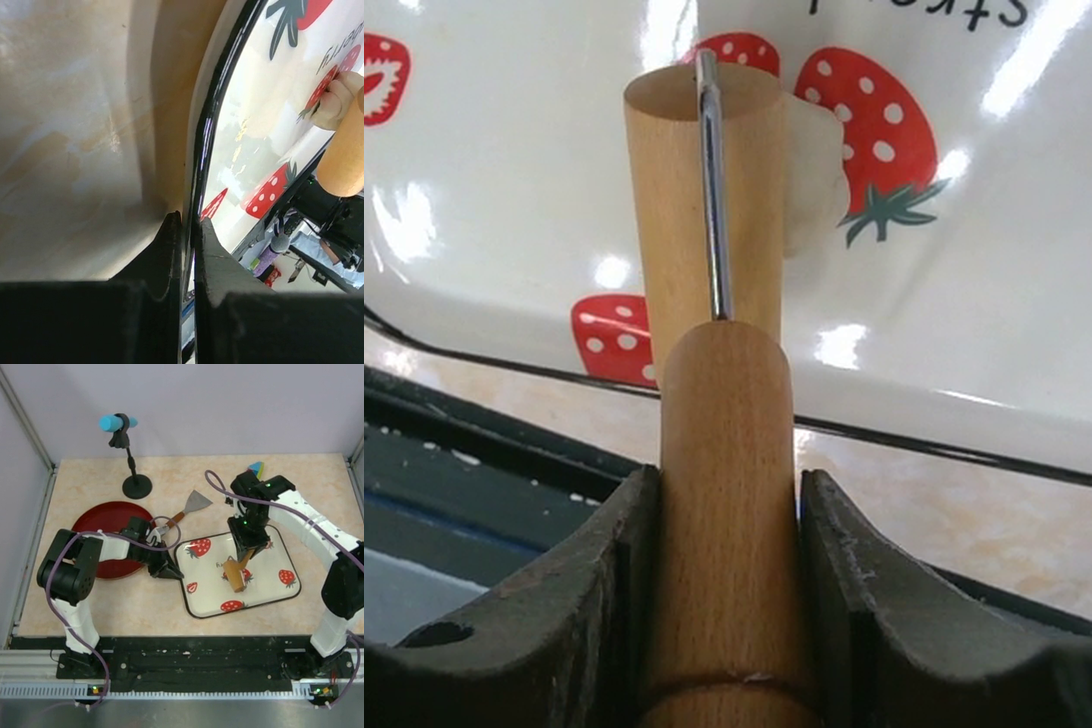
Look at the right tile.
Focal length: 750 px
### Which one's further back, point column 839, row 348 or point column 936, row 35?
point column 839, row 348

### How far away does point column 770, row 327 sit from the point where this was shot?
21.1 cm

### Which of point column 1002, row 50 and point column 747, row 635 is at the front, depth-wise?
point column 747, row 635

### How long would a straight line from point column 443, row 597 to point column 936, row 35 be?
43.2 cm

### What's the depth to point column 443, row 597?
47.8 cm

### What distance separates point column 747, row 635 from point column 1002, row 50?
17.9 cm

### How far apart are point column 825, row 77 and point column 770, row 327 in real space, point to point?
7.7 cm

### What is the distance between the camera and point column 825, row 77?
22.2 cm

